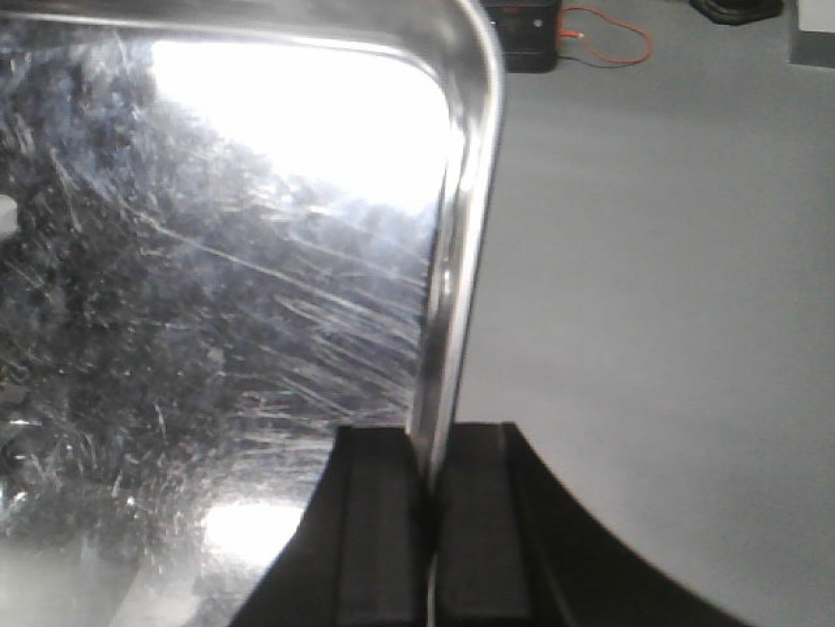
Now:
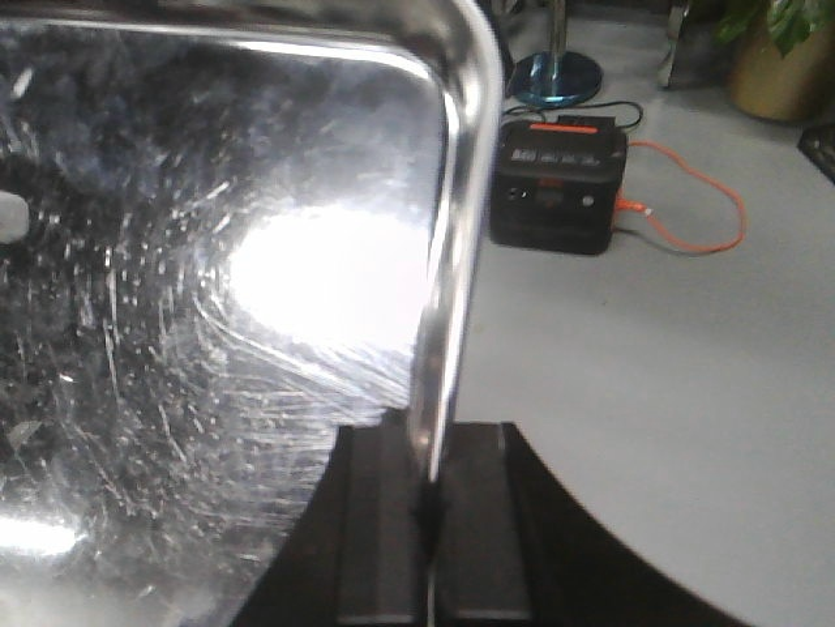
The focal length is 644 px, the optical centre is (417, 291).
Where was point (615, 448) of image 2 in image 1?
[610, 443]
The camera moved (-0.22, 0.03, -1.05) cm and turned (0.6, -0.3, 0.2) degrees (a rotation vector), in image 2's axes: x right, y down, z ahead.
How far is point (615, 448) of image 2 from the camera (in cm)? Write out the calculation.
Same point in image 1: (610, 443)
Lens distortion: small
Corrected for the turn = (610, 443) rotated by (-0.6, 0.3, -0.2) degrees = (615, 450)
Disparity in y = 450 − 448 = 2 px, too small to triangulate
Depth ≈ 132.2 cm
